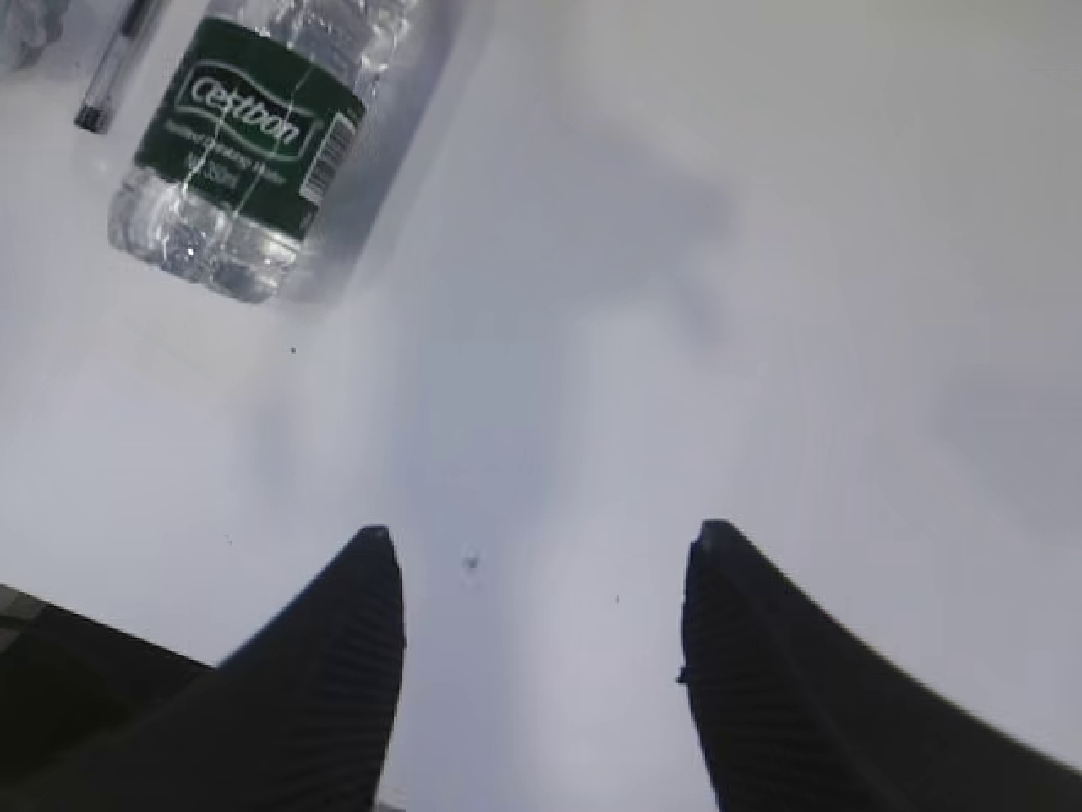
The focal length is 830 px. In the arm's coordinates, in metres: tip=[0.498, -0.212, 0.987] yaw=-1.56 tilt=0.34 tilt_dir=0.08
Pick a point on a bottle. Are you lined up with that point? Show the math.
Bottle: pixel (245, 137)
Going straight down, the gripper lands at: (539, 395)
Gap right in the picture ≈ -0.093 m
Gap up in the picture ≈ 0.088 m
Picture right, in the arm's axes = (cos(yaw), sin(yaw)) = (cos(-1.56), sin(-1.56)) = (0.011, -1.000)
Picture up, in the arm's axes = (-sin(yaw), cos(yaw)) = (1.000, 0.011)
Move = gap right · picture right + gap up · picture up = -0.093 · (0.011, -1.000) + 0.088 · (1.000, 0.011) = (0.087, 0.094) m
Target = tip + move = (0.498, -0.212) + (0.087, 0.094) = (0.585, -0.118) m
Distance to move = √(0.087² + 0.094²) = 0.128 m
Lined up (within 0.02 m)? 0.128 ≥ 0.02, so no
